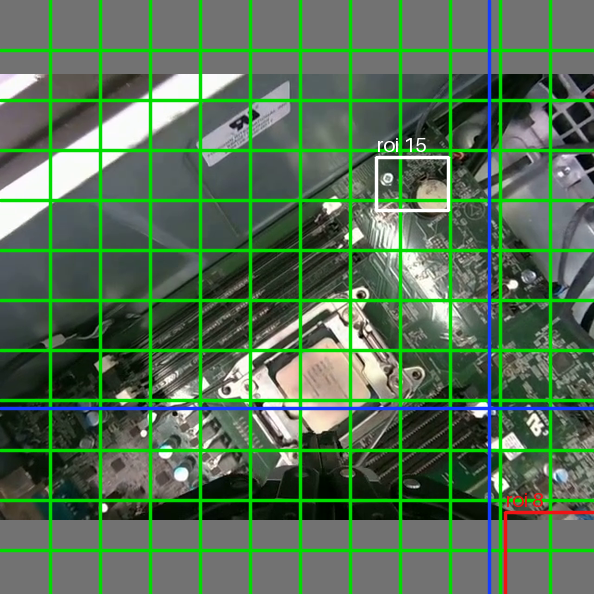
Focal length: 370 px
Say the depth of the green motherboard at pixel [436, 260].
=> Its depth is about 0.214 m.
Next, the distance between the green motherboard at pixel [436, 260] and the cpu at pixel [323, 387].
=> About 0.098 m apart.
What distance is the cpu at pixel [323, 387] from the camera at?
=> Close to 0.203 m.
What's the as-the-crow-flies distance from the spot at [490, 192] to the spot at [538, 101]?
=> My estimate is 0.059 m.
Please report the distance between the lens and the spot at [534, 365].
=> Roughly 0.214 m from the viewpoint.
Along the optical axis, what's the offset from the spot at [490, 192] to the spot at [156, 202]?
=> Depth difference is -0.122 m.
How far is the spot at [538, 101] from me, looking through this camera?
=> The camera is 0.222 m from the spot at [538, 101].
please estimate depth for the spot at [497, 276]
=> The spot at [497, 276] sits about 0.215 m away.
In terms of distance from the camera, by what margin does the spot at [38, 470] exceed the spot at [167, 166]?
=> 0.095 m.
